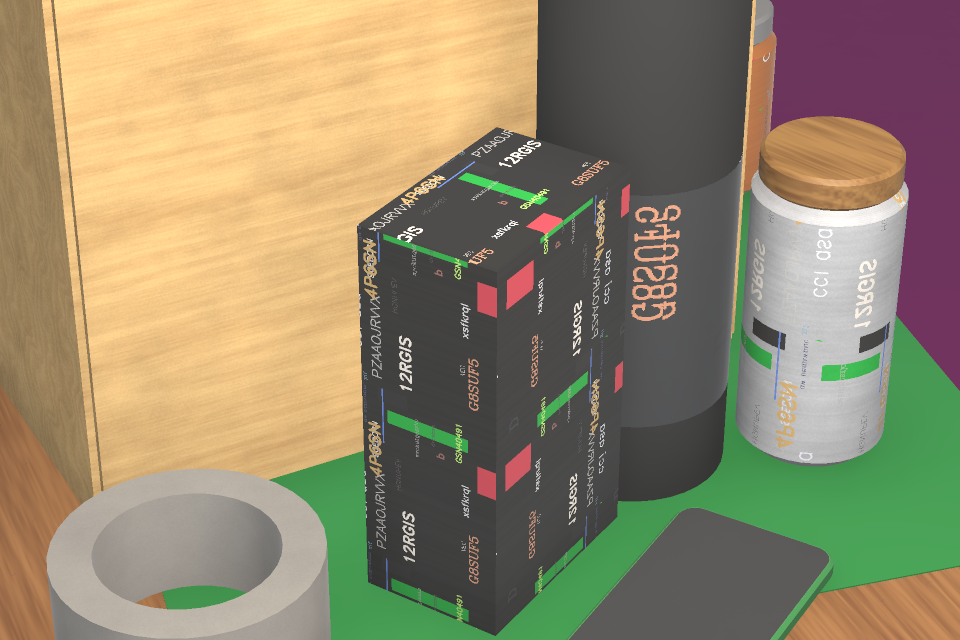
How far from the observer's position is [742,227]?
4.182 feet

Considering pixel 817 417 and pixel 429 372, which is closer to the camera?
pixel 429 372

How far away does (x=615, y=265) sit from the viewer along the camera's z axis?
978mm

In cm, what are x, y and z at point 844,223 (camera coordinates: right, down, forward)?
(15.4, -4.1, 101.6)

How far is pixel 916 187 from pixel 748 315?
194.8 centimetres

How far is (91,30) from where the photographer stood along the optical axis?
0.929 metres

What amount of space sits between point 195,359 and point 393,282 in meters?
0.139

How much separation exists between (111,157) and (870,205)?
31.9 centimetres

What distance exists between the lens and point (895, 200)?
1.028 metres

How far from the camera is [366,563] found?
1028 mm

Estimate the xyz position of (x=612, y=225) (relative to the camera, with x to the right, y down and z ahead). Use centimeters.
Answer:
(5.3, -3.8, 96.4)

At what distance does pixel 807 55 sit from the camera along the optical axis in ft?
10.767

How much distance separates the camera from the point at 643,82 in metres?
0.957

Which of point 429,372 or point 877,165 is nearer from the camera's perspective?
point 429,372

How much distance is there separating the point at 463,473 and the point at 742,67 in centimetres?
20.2

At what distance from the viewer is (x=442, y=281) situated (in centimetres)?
91.1

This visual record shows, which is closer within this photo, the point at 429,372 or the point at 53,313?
the point at 429,372

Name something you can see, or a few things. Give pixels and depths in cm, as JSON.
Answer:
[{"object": "jar", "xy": [821, 289], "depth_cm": 103.2}]
